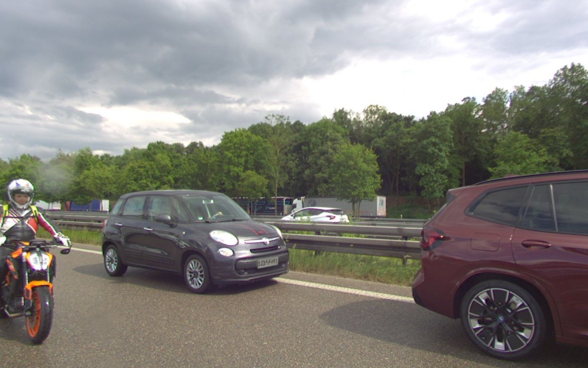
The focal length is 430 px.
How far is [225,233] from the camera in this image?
6545 millimetres

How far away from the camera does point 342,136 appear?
80.0 metres

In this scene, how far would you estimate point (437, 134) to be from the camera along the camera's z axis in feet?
206

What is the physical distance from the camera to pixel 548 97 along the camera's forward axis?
219ft

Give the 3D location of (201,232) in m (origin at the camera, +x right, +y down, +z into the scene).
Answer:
(-1.44, 0.74, 6.58)

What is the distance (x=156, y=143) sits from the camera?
71.1 meters

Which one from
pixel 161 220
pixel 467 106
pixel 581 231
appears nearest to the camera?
pixel 581 231

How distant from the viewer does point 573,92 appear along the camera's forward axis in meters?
57.8

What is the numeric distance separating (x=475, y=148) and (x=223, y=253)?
7521 cm

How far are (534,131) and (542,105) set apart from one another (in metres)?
4.35

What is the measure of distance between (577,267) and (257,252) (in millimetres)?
4291

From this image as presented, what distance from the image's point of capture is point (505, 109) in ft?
204

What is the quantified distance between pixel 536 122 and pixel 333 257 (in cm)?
8534

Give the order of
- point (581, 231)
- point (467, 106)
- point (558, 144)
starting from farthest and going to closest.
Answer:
point (467, 106)
point (558, 144)
point (581, 231)

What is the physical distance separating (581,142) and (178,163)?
58.2m

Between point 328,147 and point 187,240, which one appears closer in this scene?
point 187,240

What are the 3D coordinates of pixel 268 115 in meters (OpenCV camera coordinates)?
(-3.15, -8.10, 52.29)

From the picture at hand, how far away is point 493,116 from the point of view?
207 ft

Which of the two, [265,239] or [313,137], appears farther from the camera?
[313,137]

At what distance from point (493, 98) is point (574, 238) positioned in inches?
2718

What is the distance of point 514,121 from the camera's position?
75470 millimetres

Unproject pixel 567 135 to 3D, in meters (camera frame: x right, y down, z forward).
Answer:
(42.89, -7.30, 67.94)
